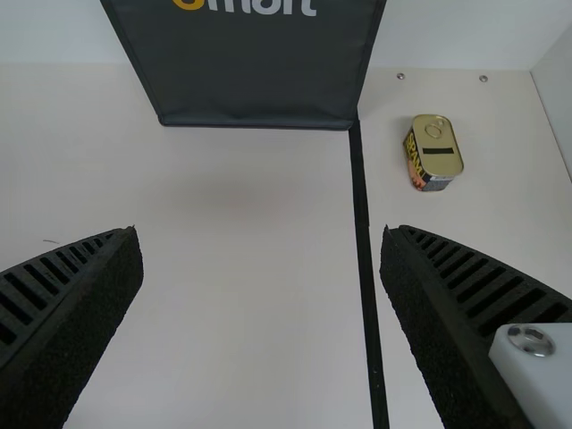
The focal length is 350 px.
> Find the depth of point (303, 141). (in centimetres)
roughly 52.0 centimetres
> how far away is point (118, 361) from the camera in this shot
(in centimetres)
roughly 39.2 centimetres
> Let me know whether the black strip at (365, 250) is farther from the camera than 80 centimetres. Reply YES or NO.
NO
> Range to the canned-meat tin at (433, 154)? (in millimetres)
roughly 463 millimetres
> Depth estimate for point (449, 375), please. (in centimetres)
roughly 7.0 centimetres
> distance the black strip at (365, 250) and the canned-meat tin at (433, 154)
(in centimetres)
roughly 15.8 centimetres
